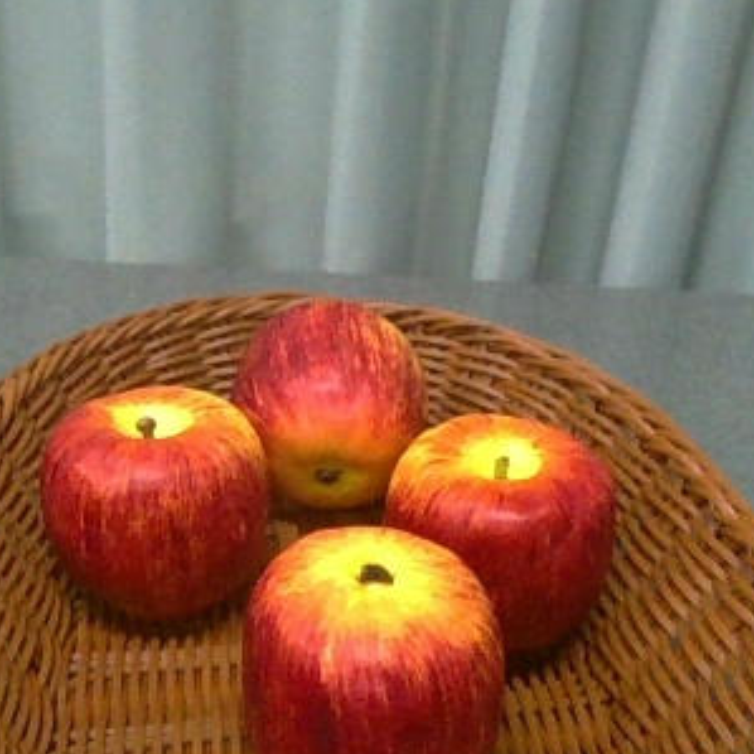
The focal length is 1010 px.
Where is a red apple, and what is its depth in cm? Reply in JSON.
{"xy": [508, 490], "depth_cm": 28.3}
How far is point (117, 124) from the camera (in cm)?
60.9
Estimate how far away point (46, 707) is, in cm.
28.5
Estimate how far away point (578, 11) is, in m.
0.58
